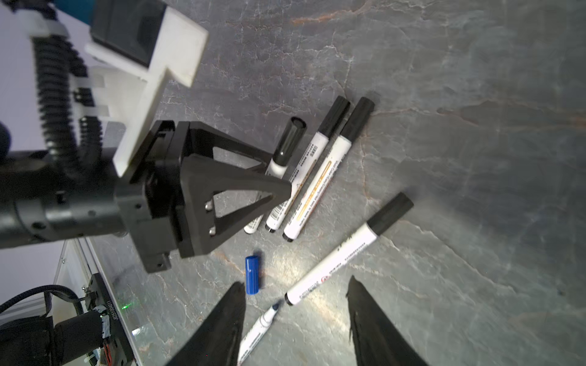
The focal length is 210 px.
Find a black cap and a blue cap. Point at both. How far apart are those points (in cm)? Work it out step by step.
Black cap: pixel (296, 127), depth: about 13.8 cm
Blue cap: pixel (251, 260), depth: about 21.6 cm
Difference in the image plane: about 12.3 cm
Depth difference = 21.6 - 13.8 = 7.8 cm
Distance = sqrt(difference in the image plane^2 + depth difference^2) = sqrt(12.3^2 + 7.8^2) = 14.6 cm
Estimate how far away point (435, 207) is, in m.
0.148
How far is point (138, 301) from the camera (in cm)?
34.7
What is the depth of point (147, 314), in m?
0.329
